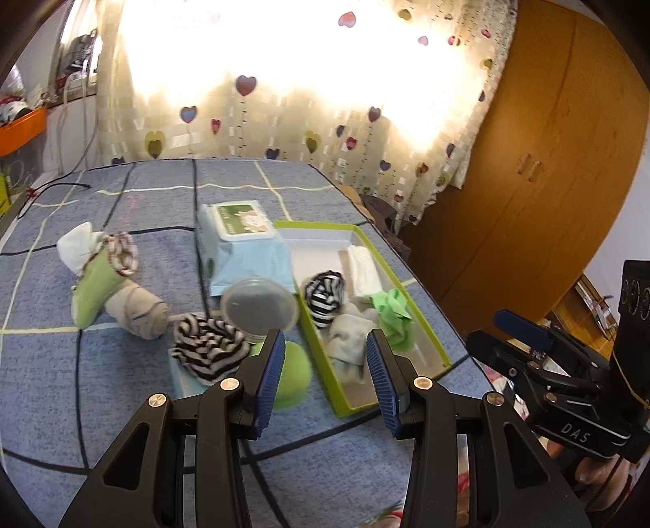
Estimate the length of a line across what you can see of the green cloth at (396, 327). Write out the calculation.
Actual size ≈ 8.1 cm
Edges: (385, 291), (405, 352)
Size in pixels = √((405 − 385)² + (352 − 291)²) = 64 px
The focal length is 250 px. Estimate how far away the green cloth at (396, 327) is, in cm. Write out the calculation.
Depth = focal length × actual size / size in pixels = 250 × 8.1 / 64 = 31.6 cm
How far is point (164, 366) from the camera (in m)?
0.195
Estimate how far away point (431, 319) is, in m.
0.361
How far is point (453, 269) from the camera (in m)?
1.012
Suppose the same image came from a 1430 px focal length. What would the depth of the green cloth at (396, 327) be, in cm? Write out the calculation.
Depth = focal length × actual size / size in pixels = 1430 × 8.1 / 64 = 181.0 cm
